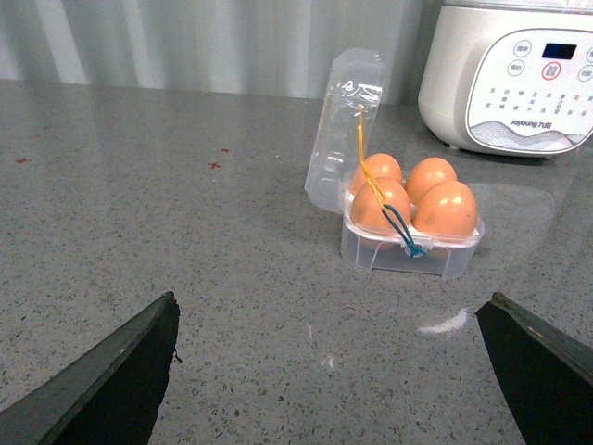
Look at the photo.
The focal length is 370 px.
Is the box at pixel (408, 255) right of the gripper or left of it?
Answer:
Right
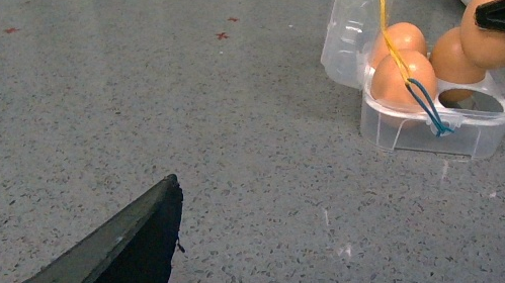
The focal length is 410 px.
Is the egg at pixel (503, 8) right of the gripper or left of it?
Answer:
Right
